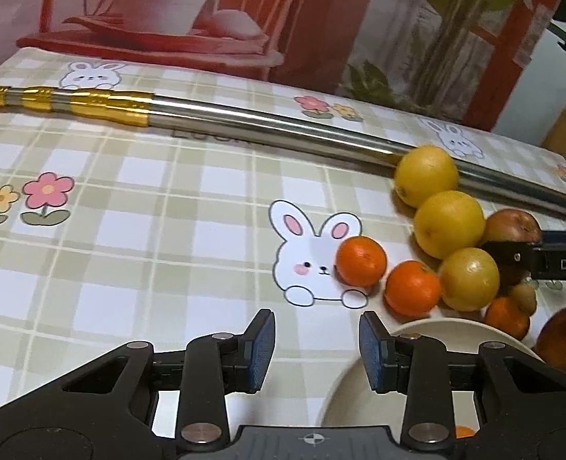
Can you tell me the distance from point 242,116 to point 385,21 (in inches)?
15.56

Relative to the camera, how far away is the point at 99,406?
0.064 metres

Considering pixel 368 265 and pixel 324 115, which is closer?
pixel 368 265

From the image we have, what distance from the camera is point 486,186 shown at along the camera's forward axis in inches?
14.06

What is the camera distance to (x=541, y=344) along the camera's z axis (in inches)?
8.43

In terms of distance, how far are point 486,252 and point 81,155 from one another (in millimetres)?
318

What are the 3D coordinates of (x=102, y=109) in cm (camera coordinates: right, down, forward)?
(-15.8, -10.3, 29.6)

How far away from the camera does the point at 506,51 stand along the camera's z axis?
0.597 metres

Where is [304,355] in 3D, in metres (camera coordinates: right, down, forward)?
(0.011, 0.070, 0.207)

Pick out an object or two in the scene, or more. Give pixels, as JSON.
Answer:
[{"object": "plate", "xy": [446, 334]}]

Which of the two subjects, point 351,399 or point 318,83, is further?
point 318,83

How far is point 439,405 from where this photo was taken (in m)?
0.065

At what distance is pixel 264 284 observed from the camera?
23.5 cm

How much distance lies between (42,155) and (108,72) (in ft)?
0.526

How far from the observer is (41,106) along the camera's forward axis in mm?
285

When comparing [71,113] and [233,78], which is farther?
[233,78]

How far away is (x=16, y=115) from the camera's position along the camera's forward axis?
28.2 cm

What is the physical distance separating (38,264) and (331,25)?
54.4 centimetres
